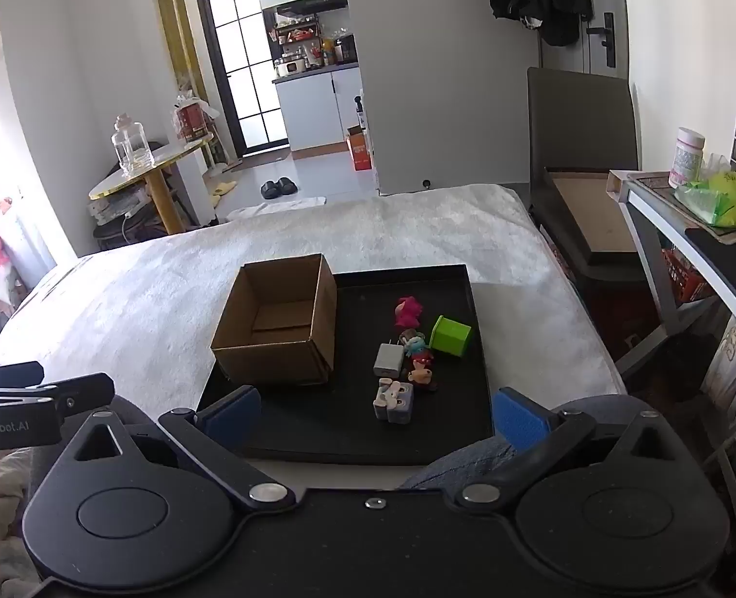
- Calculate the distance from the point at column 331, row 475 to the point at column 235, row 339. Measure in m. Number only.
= 0.28
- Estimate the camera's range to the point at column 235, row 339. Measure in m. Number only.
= 0.56
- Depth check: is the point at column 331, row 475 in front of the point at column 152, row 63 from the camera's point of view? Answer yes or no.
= yes
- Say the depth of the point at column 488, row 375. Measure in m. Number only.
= 0.47
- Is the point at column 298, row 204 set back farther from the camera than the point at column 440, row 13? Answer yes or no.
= yes
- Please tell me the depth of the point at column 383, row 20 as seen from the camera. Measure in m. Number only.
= 1.32
